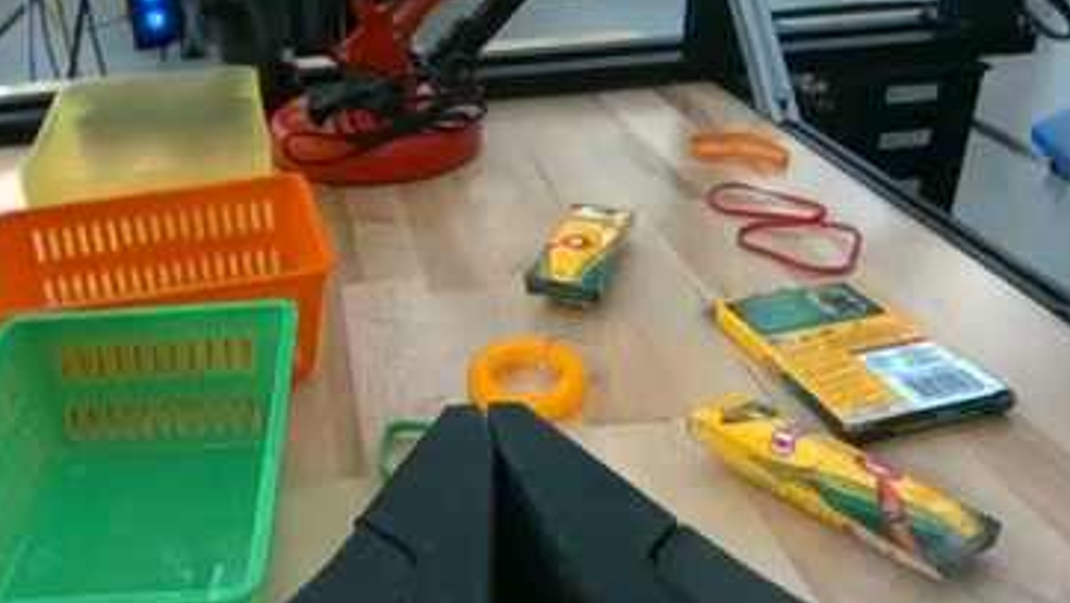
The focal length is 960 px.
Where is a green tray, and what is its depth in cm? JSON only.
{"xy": [75, 518], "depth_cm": 34.5}
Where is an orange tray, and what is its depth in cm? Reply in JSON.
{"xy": [211, 243], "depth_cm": 47.8}
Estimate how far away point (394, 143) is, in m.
0.601
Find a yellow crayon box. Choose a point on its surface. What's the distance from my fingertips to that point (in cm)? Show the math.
Where the fingertips would meet: at (490, 440), depth: about 11.0 cm
Yellow crayon box: at (920, 527), depth: about 29.0 cm
Ahead = object depth - fingertip depth = 29.0 - 11.0 = 18.0 cm
Right of the fingertips: about 14.8 cm
Down from the fingertips: about 5.9 cm
Distance = sqrt(ahead^2 + right^2 + down^2) = sqrt(18.0^2 + 14.8^2 + 5.9^2) = 24.0 cm
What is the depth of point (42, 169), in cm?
53.8
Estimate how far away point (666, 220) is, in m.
0.543
